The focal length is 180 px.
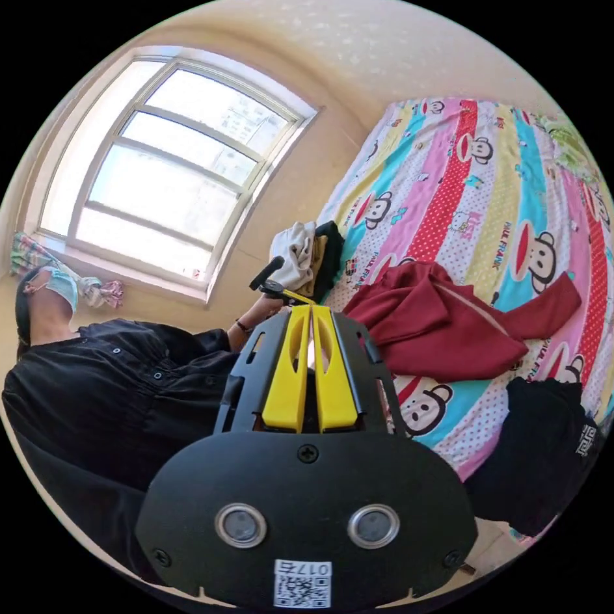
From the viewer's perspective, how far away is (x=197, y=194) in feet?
3.218

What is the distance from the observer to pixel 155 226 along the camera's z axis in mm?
907

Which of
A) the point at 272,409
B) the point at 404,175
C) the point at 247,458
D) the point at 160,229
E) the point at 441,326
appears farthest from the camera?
the point at 160,229

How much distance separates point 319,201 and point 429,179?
85.8 centimetres

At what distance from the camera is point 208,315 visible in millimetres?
1291

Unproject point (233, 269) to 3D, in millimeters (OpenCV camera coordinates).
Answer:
(-514, -262, 1196)

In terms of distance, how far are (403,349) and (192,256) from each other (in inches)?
54.74

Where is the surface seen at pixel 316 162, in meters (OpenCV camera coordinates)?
(0.066, -1.026, 1.059)

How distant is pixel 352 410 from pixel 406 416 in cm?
46.6

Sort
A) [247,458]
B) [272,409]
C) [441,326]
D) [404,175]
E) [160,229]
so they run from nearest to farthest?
1. [247,458]
2. [272,409]
3. [441,326]
4. [404,175]
5. [160,229]

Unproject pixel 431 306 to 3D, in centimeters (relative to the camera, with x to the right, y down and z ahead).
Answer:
(30.5, -0.3, 38.5)

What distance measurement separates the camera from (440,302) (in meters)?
0.373

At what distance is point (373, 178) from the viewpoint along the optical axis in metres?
0.678

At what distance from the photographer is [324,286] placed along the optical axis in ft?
2.258

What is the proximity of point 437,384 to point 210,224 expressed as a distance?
1491mm

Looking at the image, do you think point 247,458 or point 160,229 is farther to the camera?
point 160,229

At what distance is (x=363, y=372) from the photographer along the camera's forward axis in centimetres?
7.4

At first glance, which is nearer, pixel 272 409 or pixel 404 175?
pixel 272 409

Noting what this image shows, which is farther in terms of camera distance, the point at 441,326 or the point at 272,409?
the point at 441,326

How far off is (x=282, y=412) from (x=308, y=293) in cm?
60.6

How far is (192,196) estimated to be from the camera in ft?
3.185

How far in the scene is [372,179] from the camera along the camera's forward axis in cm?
68.0

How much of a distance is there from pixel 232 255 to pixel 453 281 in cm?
119.9
